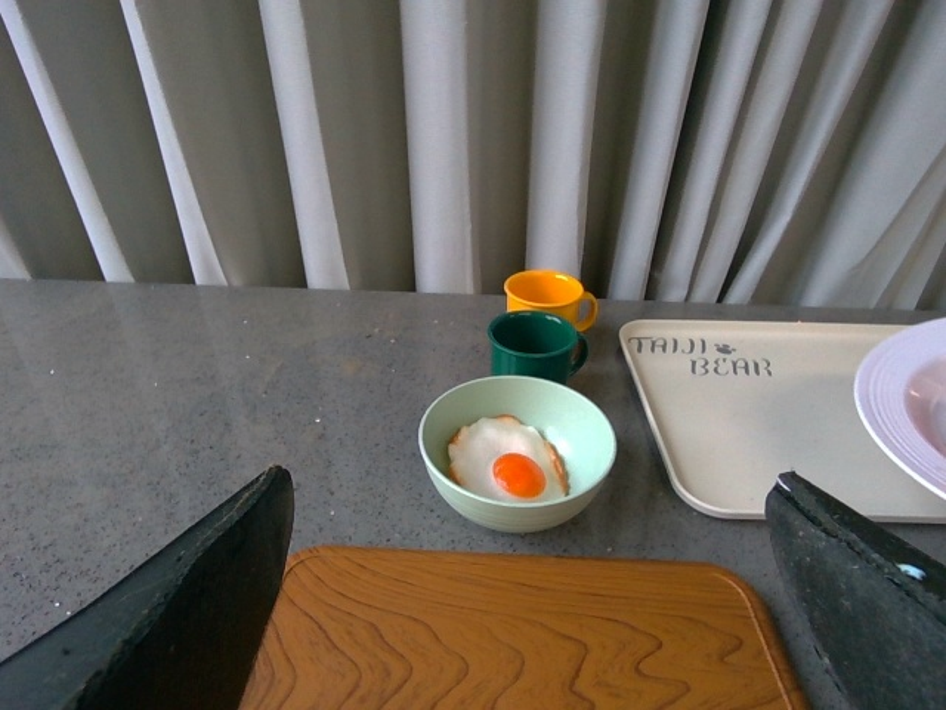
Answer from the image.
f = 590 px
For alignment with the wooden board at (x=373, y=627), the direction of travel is left.
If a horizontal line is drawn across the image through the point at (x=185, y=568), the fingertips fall above it.
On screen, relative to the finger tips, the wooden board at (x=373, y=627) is lower.
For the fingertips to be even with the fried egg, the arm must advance 248 mm.
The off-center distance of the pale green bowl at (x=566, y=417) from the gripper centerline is 62 mm right.
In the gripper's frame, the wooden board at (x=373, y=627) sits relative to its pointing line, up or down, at 215 mm down.
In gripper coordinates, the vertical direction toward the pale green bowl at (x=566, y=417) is down.
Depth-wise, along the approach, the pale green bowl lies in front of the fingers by 282 mm.
